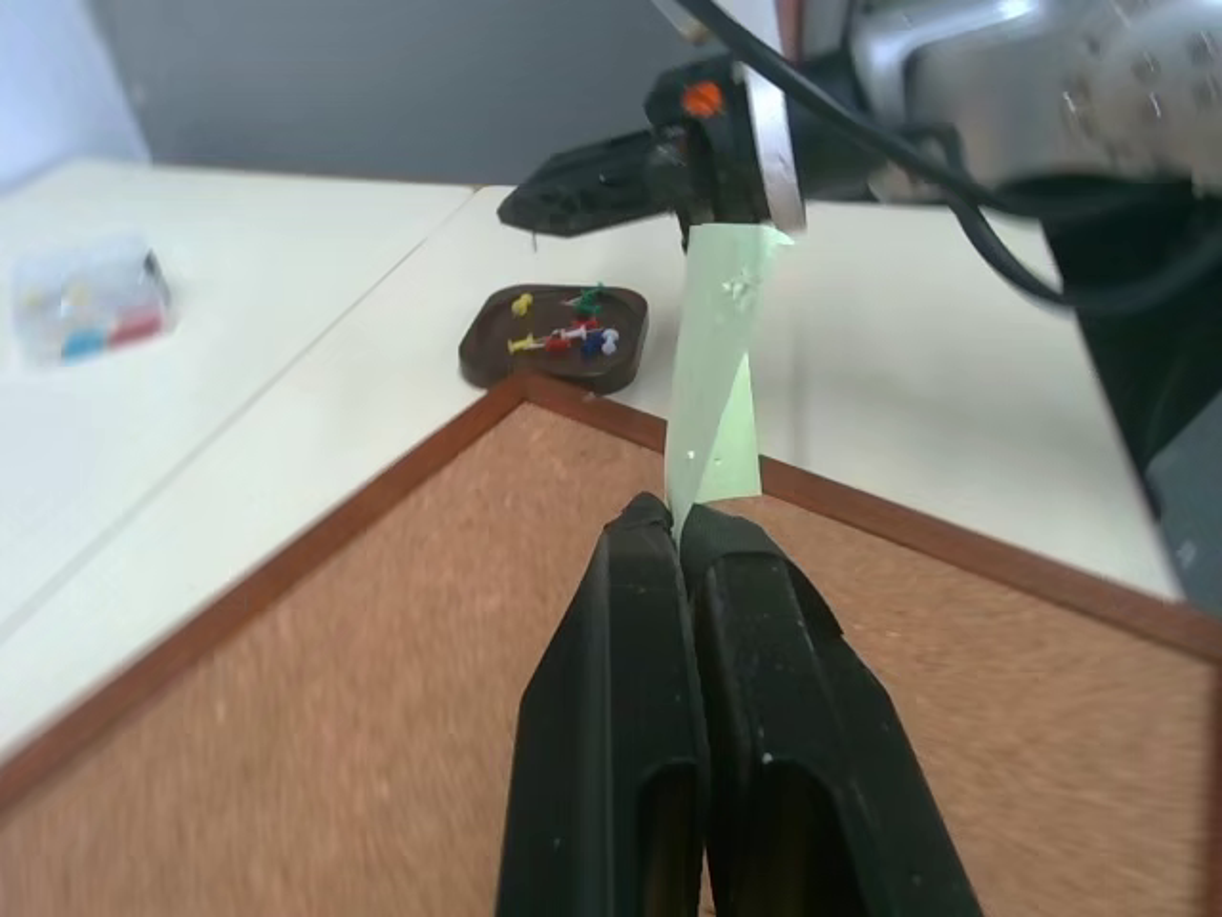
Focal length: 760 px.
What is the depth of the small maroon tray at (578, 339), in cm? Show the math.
Real size: about 8.7 cm
Edge pixels: (467, 334), (642, 342)
Size in the image = sqrt((642 - 467)^2 + (342 - 334)^2) = 175 px
Depth = focal length * real size / size in the image = 760 * 8.7 / 175 = 37.8 cm
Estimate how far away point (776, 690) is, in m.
0.061
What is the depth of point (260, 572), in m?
0.254
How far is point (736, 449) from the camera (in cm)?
9.6
